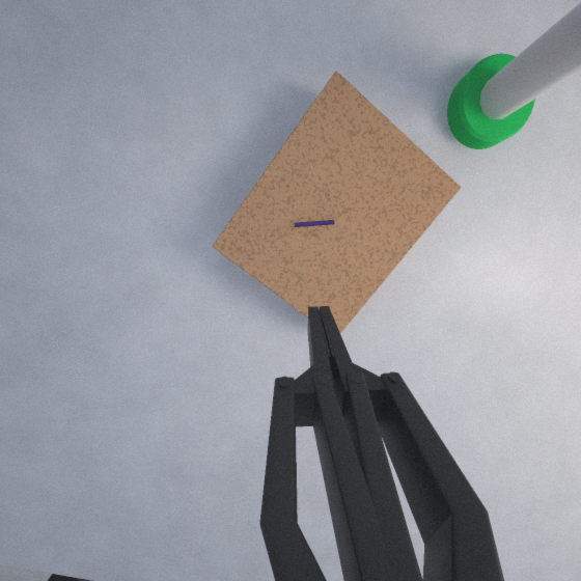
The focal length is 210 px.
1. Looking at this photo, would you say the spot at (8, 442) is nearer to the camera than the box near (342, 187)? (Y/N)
N.
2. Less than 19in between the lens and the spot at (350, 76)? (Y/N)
Y.
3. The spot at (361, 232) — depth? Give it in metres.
0.240m.
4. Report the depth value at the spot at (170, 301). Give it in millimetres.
285mm.
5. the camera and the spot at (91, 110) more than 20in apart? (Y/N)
N.
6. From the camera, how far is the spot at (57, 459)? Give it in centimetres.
31.5cm.
